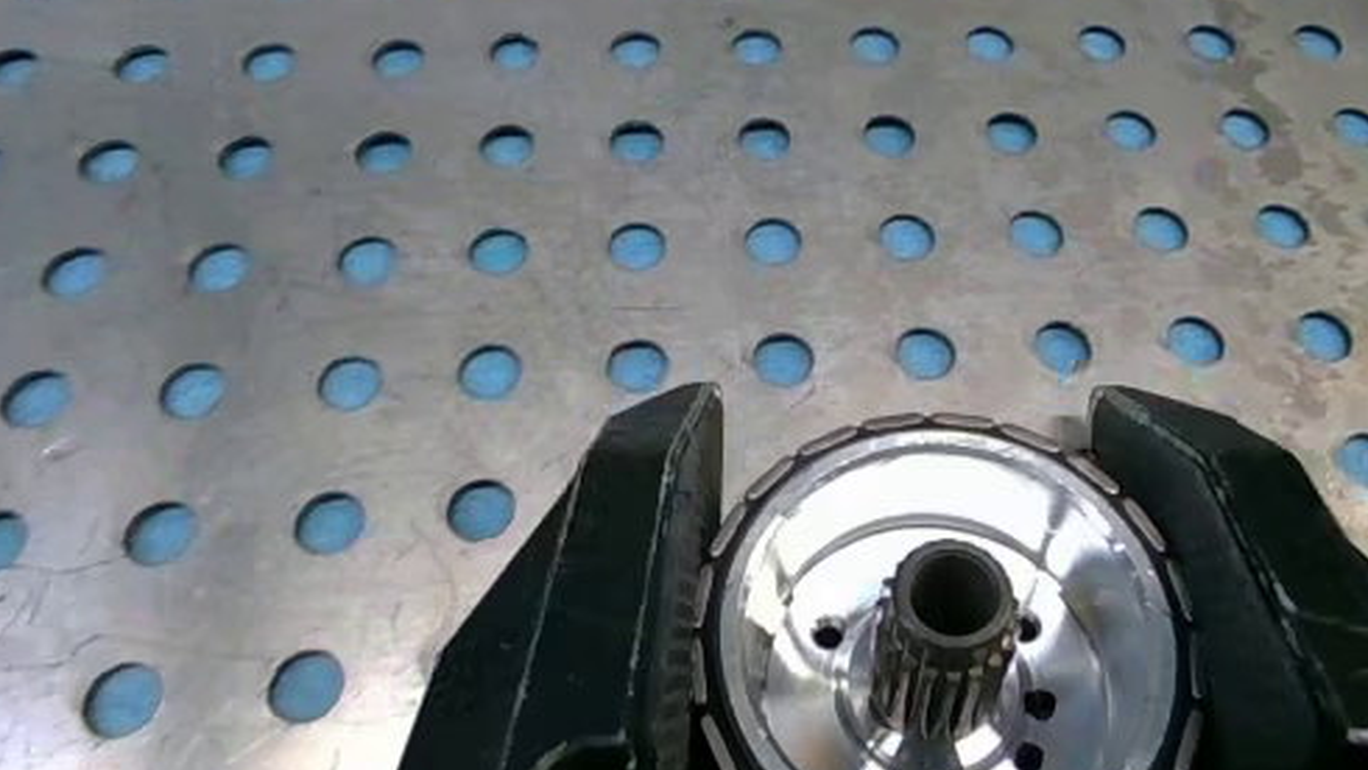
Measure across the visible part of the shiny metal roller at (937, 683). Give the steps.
Physical span ≈ 3.4 cm
Edges: (705, 698), (1187, 668)
Span in pixels = sqrt((1187 - 705)^2 + (698 - 668)^2) = 483 px
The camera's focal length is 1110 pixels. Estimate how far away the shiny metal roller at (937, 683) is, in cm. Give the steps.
Depth = focal length * physical span / span in pixels = 1110 * 3.4 / 483 = 7.8 cm
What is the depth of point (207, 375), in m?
0.120
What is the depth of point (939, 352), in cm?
12.8
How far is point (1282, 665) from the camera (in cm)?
6.6
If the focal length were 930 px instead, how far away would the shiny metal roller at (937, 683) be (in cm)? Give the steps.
Depth = focal length * physical span / span in pixels = 930 * 3.4 / 483 = 6.5 cm
